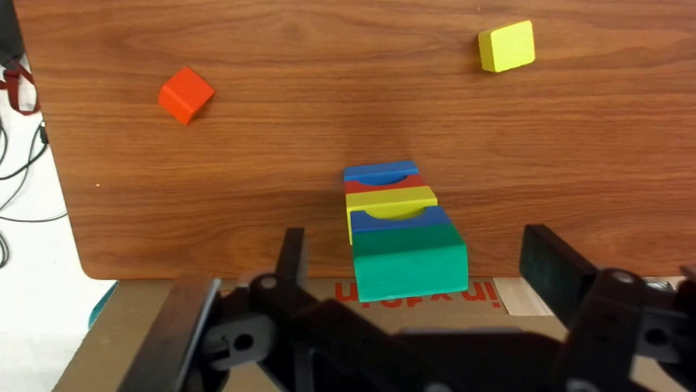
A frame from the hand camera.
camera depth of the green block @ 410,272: 21.6cm
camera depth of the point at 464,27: 30.9cm
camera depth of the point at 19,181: 115.6cm
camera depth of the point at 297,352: 9.5cm
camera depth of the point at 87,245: 37.6cm
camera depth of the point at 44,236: 121.7cm
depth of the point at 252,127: 33.6cm
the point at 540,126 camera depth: 33.7cm
